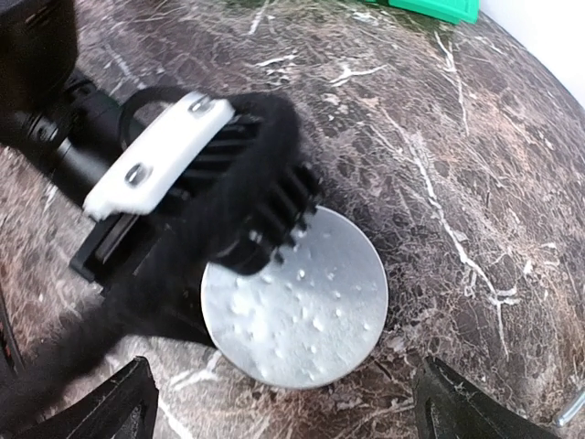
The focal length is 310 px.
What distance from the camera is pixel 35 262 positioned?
19.3cm

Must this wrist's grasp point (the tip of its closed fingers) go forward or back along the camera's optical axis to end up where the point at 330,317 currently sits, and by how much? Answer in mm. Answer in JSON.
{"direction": "forward", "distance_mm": 36}

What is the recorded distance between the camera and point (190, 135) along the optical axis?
75mm

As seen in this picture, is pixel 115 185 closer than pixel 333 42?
Yes

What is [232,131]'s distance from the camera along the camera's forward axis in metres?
0.08

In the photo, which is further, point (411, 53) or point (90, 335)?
point (411, 53)

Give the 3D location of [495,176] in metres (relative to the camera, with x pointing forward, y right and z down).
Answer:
(0.235, 0.190, -0.039)

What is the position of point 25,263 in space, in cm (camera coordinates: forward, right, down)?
(19.2, -20.9, 3.5)

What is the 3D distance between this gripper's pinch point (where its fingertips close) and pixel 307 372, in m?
0.03

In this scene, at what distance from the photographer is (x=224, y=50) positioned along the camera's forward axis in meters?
0.28

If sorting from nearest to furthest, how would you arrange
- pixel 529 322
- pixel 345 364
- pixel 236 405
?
pixel 345 364 → pixel 236 405 → pixel 529 322

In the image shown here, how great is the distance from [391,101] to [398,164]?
6.8 centimetres

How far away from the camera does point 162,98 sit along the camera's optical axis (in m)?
0.10

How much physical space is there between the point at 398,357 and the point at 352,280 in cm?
8.9

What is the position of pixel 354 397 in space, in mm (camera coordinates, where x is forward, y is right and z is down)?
(171, 44, 111)

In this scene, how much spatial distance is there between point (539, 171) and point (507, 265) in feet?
0.40

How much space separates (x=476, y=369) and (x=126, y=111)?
260 mm

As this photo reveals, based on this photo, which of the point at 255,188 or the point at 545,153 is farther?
the point at 545,153

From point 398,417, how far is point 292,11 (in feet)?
1.32

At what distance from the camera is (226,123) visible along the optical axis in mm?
80

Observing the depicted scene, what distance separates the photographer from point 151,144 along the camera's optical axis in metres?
0.08

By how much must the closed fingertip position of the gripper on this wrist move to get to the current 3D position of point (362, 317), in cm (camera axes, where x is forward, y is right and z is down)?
(3.7, 3.4, -0.9)

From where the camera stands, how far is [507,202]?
0.23m

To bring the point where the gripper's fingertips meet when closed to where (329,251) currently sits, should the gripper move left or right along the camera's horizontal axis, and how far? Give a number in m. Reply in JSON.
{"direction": "right", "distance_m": 0.020}

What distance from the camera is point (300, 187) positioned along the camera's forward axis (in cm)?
7.2

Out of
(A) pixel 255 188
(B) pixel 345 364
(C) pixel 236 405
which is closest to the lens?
(A) pixel 255 188

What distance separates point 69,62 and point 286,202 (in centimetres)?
11.1
